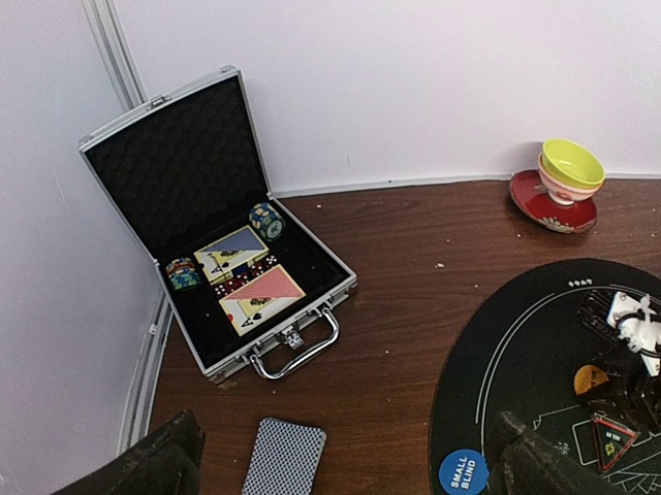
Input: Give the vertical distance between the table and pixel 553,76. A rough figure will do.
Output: 19 cm
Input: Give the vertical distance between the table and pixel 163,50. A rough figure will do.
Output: 28 cm
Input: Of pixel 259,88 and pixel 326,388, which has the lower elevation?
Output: pixel 326,388
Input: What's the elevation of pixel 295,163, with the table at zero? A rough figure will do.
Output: 4 cm
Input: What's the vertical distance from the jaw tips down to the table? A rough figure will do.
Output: 24 cm
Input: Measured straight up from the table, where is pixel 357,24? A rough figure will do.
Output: 26 cm
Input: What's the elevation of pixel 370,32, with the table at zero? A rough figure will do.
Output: 25 cm
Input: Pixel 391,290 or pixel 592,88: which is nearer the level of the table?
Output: pixel 391,290
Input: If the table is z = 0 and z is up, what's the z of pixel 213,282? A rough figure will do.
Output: 3 cm
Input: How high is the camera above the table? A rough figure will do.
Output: 35 cm
